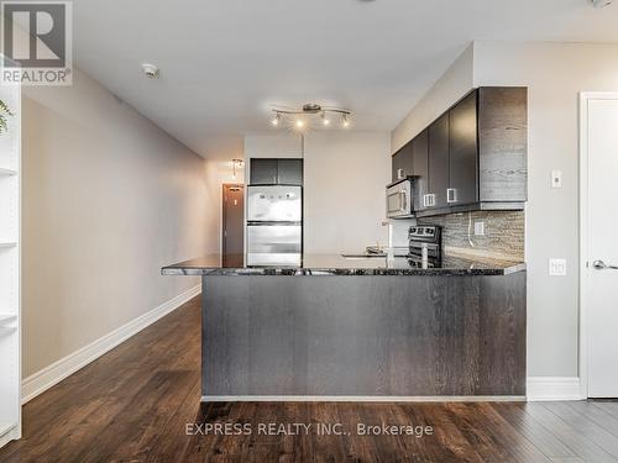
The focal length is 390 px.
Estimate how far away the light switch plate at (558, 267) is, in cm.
269.1
